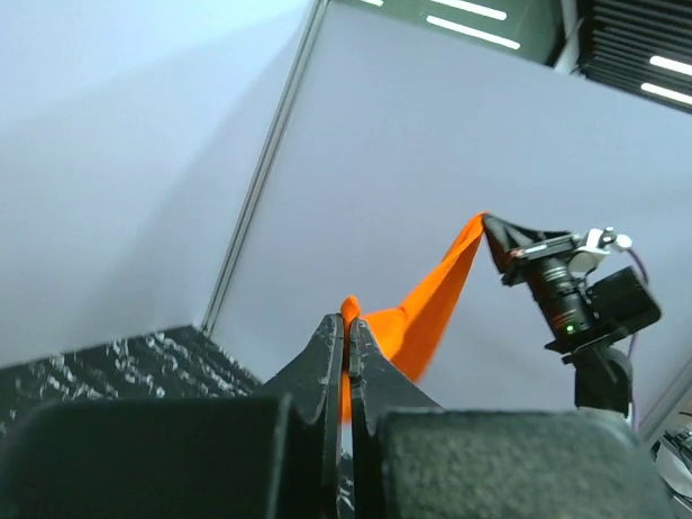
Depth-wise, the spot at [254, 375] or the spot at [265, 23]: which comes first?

The spot at [265, 23]

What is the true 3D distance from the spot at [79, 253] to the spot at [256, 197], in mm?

460 millimetres

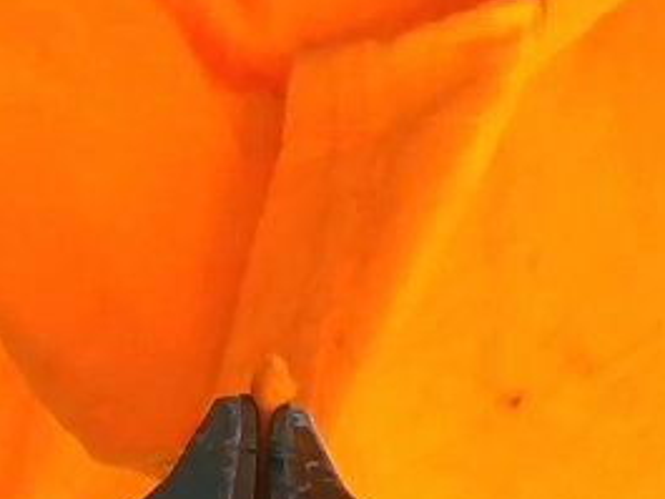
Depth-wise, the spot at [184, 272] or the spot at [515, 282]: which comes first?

The spot at [184, 272]

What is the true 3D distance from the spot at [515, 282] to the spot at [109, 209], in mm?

162 millimetres

